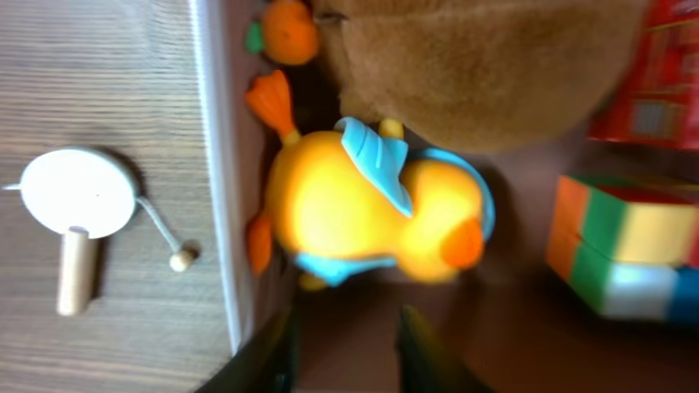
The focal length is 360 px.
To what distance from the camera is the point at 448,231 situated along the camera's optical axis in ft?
0.436

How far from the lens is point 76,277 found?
198 mm

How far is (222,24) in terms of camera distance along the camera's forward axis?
0.306 feet

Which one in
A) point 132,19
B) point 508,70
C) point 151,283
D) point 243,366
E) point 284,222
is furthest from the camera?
point 151,283

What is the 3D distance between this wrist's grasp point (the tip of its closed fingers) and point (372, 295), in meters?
0.094

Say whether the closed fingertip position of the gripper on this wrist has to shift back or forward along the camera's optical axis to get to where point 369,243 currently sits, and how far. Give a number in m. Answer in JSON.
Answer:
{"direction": "forward", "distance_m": 0.030}

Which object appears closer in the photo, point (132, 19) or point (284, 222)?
point (284, 222)

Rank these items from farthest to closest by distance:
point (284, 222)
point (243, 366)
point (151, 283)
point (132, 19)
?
point (151, 283), point (132, 19), point (284, 222), point (243, 366)

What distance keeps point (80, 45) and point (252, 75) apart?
0.121 meters

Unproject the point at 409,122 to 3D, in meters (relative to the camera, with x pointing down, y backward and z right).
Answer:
(-0.025, -0.117, 0.019)

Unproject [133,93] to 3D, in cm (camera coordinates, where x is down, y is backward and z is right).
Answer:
(-5.3, -17.8, -10.9)

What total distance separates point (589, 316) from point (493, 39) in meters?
0.142

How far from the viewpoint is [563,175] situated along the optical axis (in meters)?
0.177

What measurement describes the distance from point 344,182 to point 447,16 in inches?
2.27

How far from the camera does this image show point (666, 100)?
110 mm

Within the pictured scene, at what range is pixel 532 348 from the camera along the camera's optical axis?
5.67 inches

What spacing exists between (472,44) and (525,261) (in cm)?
14.0

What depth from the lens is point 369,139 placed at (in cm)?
11.9

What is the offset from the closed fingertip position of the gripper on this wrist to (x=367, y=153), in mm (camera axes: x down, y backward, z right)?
(-48, -23, 7)

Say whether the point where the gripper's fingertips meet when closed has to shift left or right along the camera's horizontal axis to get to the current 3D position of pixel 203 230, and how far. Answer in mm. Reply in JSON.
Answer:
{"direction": "left", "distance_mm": 81}

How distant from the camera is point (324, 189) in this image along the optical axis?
0.119 m

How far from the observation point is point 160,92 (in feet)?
0.580

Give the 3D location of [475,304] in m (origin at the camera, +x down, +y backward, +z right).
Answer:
(0.054, -0.179, 0.064)

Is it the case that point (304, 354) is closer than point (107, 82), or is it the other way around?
point (304, 354)

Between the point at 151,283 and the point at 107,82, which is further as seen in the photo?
the point at 151,283

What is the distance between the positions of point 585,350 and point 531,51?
0.396ft

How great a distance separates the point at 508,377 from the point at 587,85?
10.3cm
